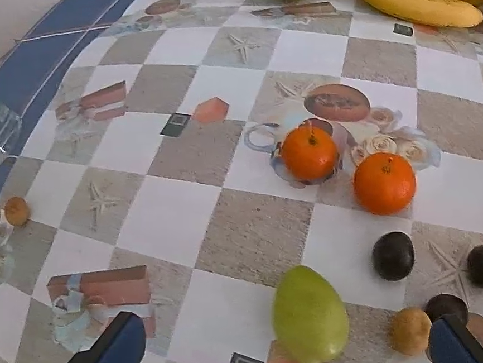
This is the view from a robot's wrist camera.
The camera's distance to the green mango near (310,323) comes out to 0.163 m.
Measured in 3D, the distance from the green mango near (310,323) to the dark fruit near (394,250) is 0.064 m.
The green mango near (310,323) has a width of 0.040 m.
